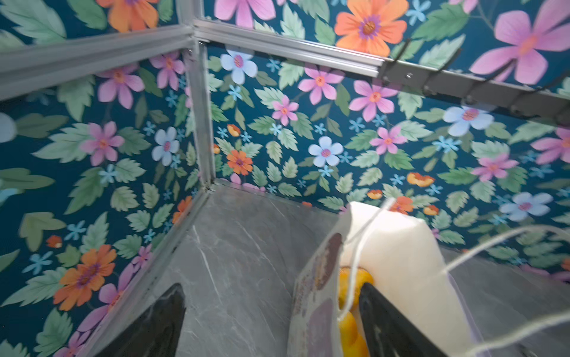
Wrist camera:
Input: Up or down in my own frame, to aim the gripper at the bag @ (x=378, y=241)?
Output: For pointing at the bag @ (x=378, y=241), the required vertical shift in the tool frame is down.
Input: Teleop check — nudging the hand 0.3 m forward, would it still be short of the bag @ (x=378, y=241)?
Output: No
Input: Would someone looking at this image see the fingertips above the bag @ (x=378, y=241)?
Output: No.
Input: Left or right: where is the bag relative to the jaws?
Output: With respect to the fingers, the bag is located on the right.
